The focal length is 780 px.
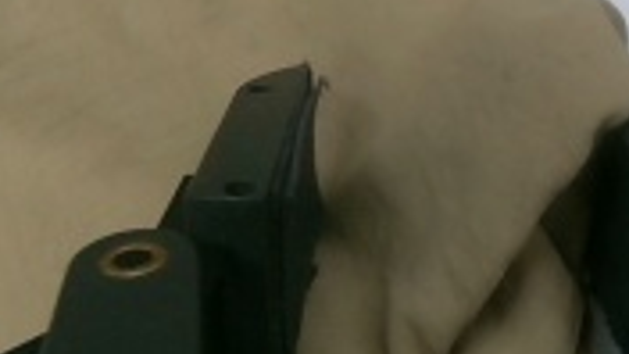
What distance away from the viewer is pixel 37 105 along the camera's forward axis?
0.397ft

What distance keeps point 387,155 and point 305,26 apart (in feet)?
0.10

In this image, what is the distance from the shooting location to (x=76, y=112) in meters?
0.12

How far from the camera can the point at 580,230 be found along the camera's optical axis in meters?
0.09

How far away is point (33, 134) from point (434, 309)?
6.7 cm

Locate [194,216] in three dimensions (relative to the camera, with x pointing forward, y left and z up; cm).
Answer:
(7.5, 1.1, -0.4)

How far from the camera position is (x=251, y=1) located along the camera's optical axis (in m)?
0.12

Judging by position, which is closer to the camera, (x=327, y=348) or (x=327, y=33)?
(x=327, y=348)

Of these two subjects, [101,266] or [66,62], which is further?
[66,62]

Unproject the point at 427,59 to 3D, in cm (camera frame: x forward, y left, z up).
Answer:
(9.7, -1.4, 1.5)

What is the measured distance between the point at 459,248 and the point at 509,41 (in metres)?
0.03

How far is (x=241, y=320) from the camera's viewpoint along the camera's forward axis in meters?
0.08

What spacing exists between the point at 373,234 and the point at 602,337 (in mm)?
29

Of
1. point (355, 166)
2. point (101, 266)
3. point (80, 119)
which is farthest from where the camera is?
point (80, 119)

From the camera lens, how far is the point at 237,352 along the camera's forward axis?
78 mm

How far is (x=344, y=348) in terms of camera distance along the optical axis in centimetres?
8.8

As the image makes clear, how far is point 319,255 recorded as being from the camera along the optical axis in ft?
0.31

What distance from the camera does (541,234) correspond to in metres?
0.09

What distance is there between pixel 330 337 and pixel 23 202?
5.0 cm

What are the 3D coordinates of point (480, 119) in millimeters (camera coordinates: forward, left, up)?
(90, -20, 7)

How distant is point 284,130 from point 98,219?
3.6 cm

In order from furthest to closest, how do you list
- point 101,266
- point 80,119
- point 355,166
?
point 80,119 > point 355,166 > point 101,266
